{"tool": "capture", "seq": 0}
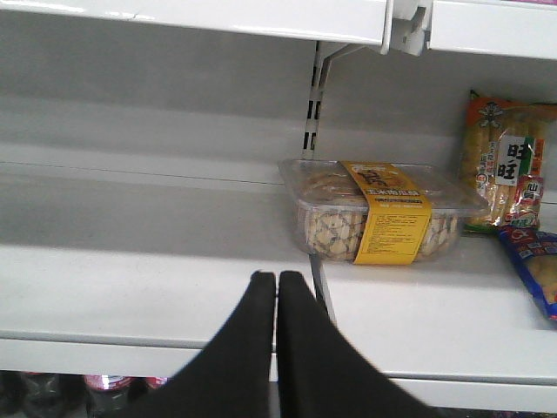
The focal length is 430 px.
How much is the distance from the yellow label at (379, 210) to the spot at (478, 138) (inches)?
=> 9.9
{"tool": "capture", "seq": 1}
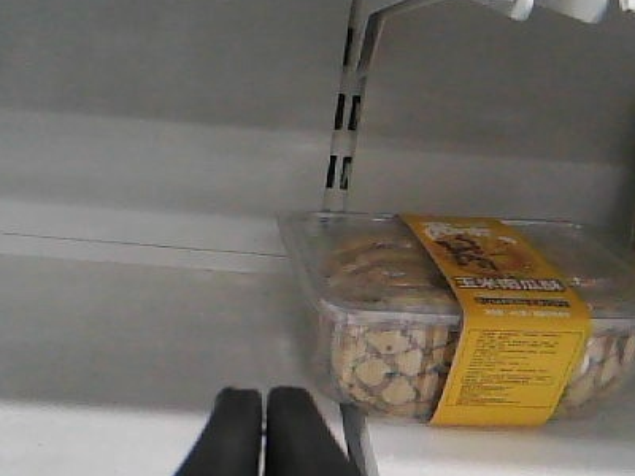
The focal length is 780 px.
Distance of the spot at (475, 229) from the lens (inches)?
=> 21.6
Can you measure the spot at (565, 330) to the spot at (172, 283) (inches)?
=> 11.9
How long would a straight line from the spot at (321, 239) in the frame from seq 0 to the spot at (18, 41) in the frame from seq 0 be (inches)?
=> 19.5
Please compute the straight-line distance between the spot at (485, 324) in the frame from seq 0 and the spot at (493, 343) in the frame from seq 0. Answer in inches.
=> 1.1
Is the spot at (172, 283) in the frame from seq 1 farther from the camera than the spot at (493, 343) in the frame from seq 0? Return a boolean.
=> true
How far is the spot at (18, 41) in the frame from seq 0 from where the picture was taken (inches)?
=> 23.6
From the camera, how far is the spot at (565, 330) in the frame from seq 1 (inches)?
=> 17.7
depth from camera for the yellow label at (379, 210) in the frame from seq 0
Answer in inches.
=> 18.8
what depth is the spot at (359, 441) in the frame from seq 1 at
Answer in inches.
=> 18.3
